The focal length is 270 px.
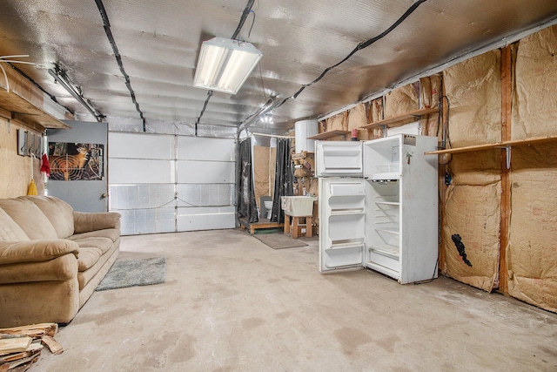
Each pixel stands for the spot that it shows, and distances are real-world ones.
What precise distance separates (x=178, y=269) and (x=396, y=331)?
2.69m

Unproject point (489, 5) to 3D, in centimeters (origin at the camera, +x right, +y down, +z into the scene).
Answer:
(175, -150, 221)

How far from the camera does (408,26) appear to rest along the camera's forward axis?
251 centimetres

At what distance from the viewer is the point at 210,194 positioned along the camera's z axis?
6812mm

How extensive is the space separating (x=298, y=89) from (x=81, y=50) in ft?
9.27

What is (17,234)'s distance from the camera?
2432 mm

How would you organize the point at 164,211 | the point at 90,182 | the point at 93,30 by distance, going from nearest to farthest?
the point at 93,30 → the point at 90,182 → the point at 164,211

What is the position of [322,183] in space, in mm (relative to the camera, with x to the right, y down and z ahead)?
(571, -34, 3457)

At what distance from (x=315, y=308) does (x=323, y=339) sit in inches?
19.0

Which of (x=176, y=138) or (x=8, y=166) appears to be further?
(x=176, y=138)

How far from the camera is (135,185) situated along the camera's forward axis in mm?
6203

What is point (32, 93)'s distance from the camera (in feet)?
12.9

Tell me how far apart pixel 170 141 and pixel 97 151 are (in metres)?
1.99

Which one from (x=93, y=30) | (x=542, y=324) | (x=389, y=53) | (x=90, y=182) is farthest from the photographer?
(x=90, y=182)

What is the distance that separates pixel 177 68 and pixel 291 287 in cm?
305

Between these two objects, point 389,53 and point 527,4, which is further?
point 389,53

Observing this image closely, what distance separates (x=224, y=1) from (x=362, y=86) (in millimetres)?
2558

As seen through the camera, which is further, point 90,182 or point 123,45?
point 90,182

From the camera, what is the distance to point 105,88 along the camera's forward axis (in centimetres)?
423

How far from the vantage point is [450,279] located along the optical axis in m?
3.15

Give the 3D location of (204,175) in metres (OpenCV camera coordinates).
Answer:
(-1.87, -0.27, 6.77)

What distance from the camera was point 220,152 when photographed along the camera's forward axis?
6.92 meters

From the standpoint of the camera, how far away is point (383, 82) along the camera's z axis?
3891mm
